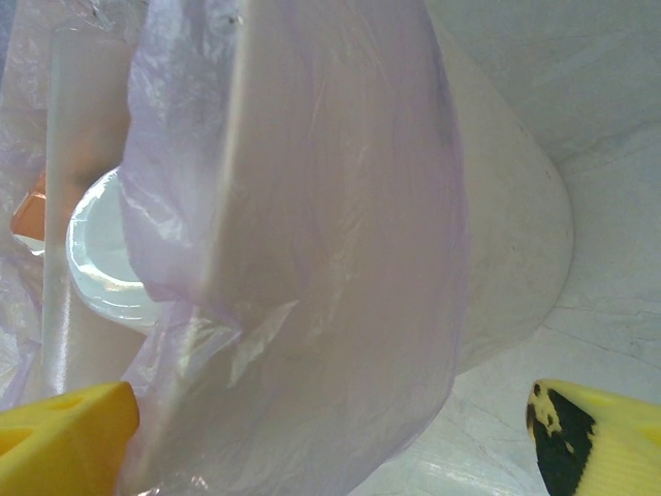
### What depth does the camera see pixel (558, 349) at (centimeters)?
29.0 centimeters

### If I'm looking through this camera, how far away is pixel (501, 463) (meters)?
0.311 meters

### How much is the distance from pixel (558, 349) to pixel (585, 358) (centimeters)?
1.7 centimeters

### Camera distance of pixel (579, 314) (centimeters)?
28.3 centimeters

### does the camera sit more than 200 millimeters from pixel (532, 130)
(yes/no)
Yes

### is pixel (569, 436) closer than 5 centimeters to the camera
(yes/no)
No

